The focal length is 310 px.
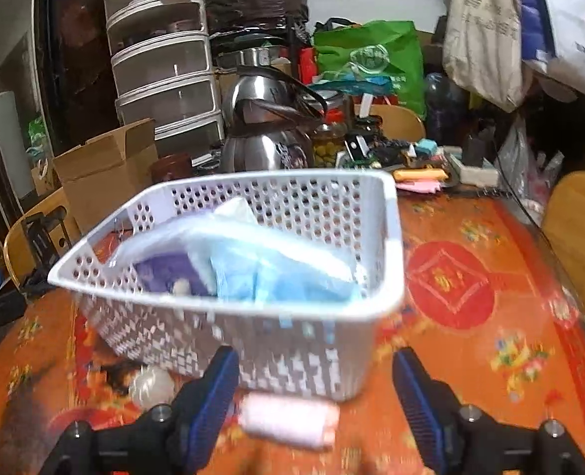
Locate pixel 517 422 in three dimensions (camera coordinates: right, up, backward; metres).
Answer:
(0.184, -0.148, -0.165)

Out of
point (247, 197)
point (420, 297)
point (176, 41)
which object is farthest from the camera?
point (176, 41)

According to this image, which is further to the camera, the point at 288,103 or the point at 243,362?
the point at 288,103

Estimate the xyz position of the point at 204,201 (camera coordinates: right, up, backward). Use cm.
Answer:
(-11.2, 4.7, -37.7)

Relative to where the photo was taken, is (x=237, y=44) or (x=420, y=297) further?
(x=237, y=44)

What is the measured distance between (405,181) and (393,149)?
0.367ft

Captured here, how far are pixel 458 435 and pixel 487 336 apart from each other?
246 mm

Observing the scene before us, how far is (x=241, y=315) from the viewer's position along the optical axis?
0.533 ft

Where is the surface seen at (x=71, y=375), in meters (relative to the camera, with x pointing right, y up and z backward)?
(-0.271, -0.153, -0.268)

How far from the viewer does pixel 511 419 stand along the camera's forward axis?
0.556ft

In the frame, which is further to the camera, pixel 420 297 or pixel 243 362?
pixel 420 297

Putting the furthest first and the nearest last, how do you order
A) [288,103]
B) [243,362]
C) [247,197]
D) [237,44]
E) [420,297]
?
[237,44] → [288,103] → [247,197] → [420,297] → [243,362]

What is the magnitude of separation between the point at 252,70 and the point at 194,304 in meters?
0.402

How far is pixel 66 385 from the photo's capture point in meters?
0.255

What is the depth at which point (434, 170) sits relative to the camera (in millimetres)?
564

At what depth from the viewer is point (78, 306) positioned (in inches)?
8.99

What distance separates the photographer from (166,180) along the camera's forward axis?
0.525 metres

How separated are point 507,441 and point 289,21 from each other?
3.731 feet

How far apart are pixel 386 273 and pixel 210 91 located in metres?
0.647

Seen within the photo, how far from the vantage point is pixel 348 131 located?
1.966 feet

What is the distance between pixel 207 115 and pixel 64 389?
601 millimetres

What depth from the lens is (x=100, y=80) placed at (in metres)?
1.001

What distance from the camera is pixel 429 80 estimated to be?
3.051ft
